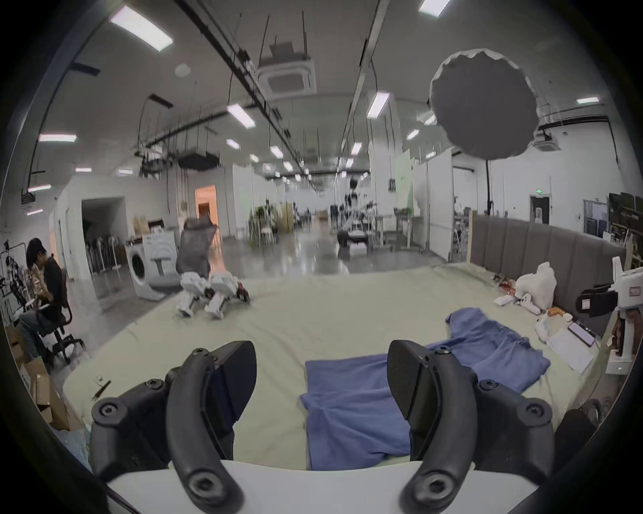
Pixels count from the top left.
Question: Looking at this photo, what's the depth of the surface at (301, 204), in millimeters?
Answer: ~7412 millimeters

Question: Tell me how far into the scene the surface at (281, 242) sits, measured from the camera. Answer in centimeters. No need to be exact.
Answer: ~565 centimeters

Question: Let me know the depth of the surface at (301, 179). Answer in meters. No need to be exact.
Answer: ~7.41 meters

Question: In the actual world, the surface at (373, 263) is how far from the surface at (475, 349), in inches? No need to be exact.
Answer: ~107 inches

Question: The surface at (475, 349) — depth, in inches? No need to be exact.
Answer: ~15 inches

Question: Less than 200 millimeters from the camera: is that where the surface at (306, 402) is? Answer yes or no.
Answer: no

